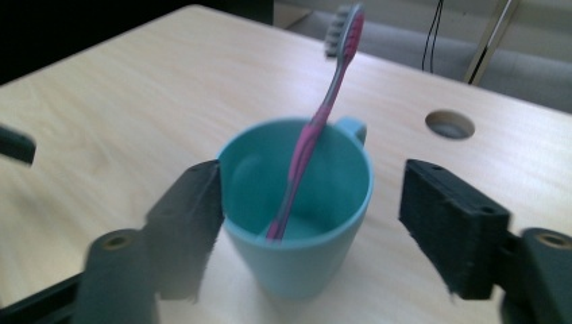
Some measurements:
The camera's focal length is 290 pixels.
Q: From this vantage point, how far off is the point at (x=313, y=101)? Round it.
A: approx. 0.36 meters
Q: Say the depth of the point at (x=282, y=74). Round it.
A: approx. 0.41 meters
Q: Now find how far the point at (x=304, y=57) is from the point at (x=282, y=74). Round it.
A: approx. 0.05 meters
Q: Distance, the point at (x=185, y=124) to the point at (x=85, y=130)? Round it.
A: approx. 0.13 meters
Q: depth of the point at (x=185, y=124)
Round it.
A: approx. 0.35 meters
